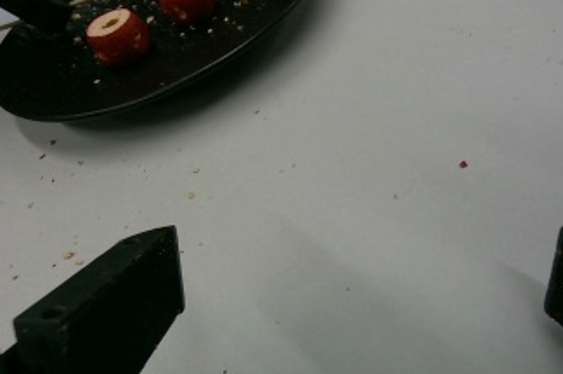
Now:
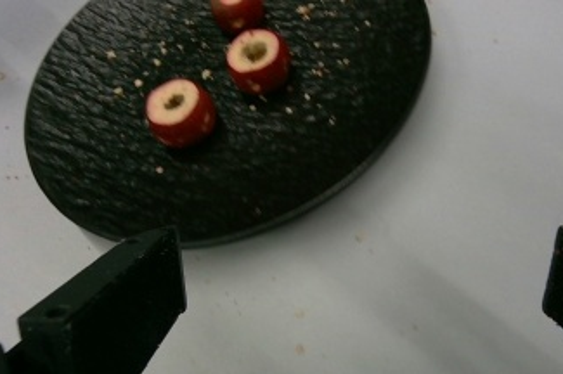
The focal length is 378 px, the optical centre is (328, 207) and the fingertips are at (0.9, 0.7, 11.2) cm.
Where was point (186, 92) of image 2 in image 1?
[121, 16]
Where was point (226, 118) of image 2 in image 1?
[158, 41]
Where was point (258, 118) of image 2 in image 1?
[185, 41]
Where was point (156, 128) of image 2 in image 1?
[93, 43]
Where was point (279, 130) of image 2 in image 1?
[200, 45]
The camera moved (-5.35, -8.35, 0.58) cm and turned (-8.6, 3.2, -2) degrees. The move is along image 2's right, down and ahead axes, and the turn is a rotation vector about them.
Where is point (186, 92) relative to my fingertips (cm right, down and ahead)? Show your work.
Match in image 1: (121, 16)
Lens distortion: small
With the camera's turn undone = (121, 16) rotated by (8.6, -3.2, 2) degrees = (79, -79)
Disparity in y = -79 - 92 = -171 px
Pixels from centre = -79 - 207 = -286 px
Depth = (focal length * move down - pixels from centre * move ahead) / disparity = (378 * (-8.35) - (-286) * 0.58) / (-171) = (-3156.3 - (-165.88)) / (-171) = -2990.42 / (-171) = 17.5 cm
Right of the camera = (x - centre x) * depth / focal length = (186 - 328) * 17.5 / 378 = -6.6 cm
Down from the camera = (y - centre y) * depth / focal length = (92 - 207) * 17.5 / 378 = -5.3 cm
From the fingertips = (right, down, depth) - fingertips = (-6.6, -5.3, 17.5) - (0.9, 0.7, 11.2) = (-7.5, -6.0, 6.3) cm
Between the fingers? no
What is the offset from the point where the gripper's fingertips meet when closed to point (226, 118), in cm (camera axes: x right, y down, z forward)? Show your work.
Match in image 1: (158, 41)
Lens distortion: small
With the camera's turn undone = (158, 41) rotated by (8.6, -3.2, 2) degrees = (123, -45)
Disparity in y = -45 - 118 = -163 px
Pixels from centre = -45 - 207 = -252 px
Depth = (focal length * move down - pixels from centre * move ahead) / disparity = (378 * (-8.35) - (-252) * 0.58) / (-163) = (-3156.3 - (-146.16)) / (-163) = -3010.14 / (-163) = 18.5 cm
Right of the camera = (x - centre x) * depth / focal length = (226 - 328) * 18.5 / 378 = -5.0 cm
Down from the camera = (y - centre y) * depth / focal length = (118 - 207) * 18.5 / 378 = -4.4 cm
From the fingertips = (right, down, depth) - fingertips = (-5.0, -4.4, 18.5) - (0.9, 0.7, 11.2) = (-5.9, -5.1, 7.3) cm
Between the fingers? no
